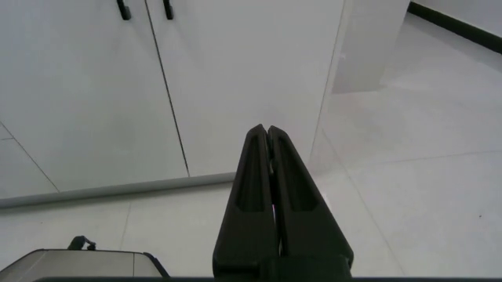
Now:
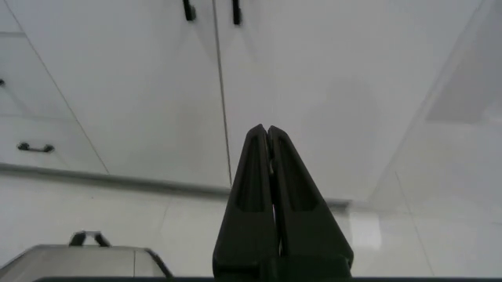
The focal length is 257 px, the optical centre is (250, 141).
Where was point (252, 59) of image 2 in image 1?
[188, 50]
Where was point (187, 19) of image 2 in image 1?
[123, 18]
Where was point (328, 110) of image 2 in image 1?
[260, 86]
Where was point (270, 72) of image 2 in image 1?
[206, 59]
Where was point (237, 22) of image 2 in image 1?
[170, 17]
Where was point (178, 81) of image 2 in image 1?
[122, 80]
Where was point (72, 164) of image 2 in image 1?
[11, 191]
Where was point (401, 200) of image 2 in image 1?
[335, 158]
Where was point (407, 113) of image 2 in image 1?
[321, 79]
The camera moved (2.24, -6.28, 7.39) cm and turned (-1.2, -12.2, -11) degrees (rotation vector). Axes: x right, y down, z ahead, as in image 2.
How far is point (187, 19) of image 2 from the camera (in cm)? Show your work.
In image 1: (123, 18)
Lens distortion: small
With the camera's turn undone = (123, 18) rotated by (1.2, 12.2, 11) degrees = (208, 4)
Disparity in x = 208 - 187 = 21 px
Pixels from centre = 208 - 250 = -42 px
Depth = (focal length * move right - pixels from centre * move ahead) / disparity = (257 * 2.24 - (-42) * 7.39) / 21 = (575.68 - (-310.38)) / 21 = 886.06 / 21 = 42.2 cm
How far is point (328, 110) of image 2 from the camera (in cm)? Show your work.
In image 1: (260, 86)
Lens distortion: small
With the camera's turn undone = (260, 86) rotated by (1.2, 12.2, 11) degrees = (327, 87)
Disparity in y = 87 - 110 = -23 px
Pixels from centre = 87 - 141 = -54 px
Depth = (focal length * move down - pixels from centre * move ahead) / disparity = (257 * (-6.28) - (-54) * 7.39) / (-23) = (-1613.96 - (-399.06)) / (-23) = -1214.9 / (-23) = 52.8 cm
